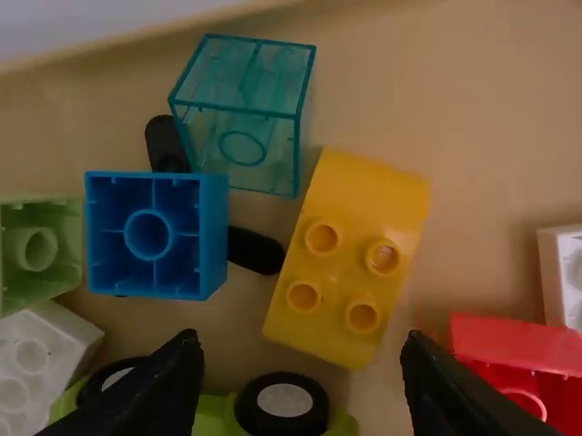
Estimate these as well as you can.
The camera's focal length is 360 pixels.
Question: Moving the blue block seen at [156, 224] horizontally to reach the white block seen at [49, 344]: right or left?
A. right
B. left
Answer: B

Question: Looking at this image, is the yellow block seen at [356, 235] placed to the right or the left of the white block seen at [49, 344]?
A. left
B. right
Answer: B

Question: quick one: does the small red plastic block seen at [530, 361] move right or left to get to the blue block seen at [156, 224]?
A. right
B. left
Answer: B

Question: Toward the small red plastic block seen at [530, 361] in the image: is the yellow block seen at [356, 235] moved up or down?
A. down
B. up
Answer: A

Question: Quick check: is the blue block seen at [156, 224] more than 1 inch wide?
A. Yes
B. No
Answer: A

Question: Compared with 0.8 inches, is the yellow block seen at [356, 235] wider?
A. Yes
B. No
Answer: A

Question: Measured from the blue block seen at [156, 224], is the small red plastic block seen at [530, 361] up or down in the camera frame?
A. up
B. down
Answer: B

